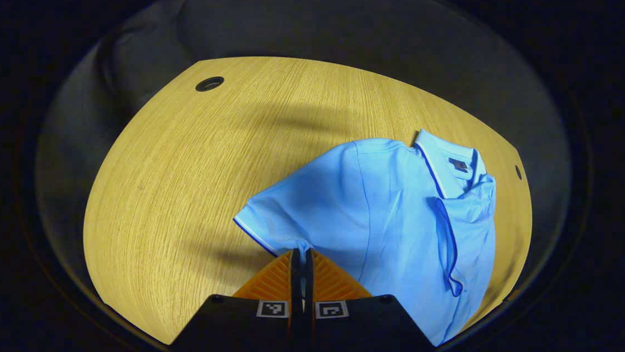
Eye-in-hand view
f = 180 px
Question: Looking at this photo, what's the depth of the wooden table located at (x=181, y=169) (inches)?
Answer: 6.8 in

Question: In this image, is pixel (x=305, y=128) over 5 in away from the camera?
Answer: yes

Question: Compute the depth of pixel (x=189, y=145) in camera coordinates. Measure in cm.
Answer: 18.9 cm

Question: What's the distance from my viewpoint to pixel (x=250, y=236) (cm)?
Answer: 14.3 cm

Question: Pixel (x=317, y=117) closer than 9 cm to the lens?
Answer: no

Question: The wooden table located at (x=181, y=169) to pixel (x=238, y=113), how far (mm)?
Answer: 117 mm

